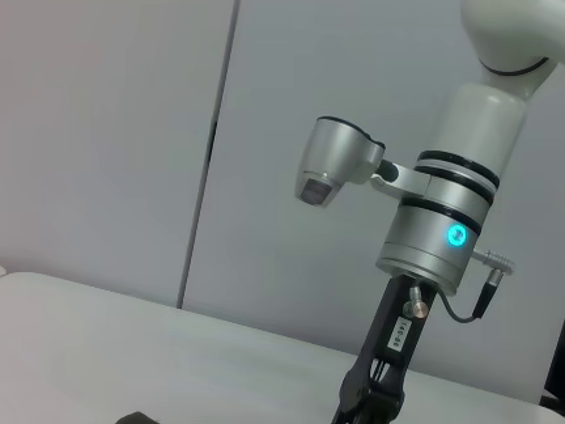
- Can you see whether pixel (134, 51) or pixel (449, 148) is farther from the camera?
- Pixel (134, 51)
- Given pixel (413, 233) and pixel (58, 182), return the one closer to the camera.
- Pixel (413, 233)
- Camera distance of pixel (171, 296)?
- Approximately 84.8 cm
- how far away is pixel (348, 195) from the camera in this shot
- Approximately 80.7 cm
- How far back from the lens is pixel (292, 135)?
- Approximately 80.6 cm
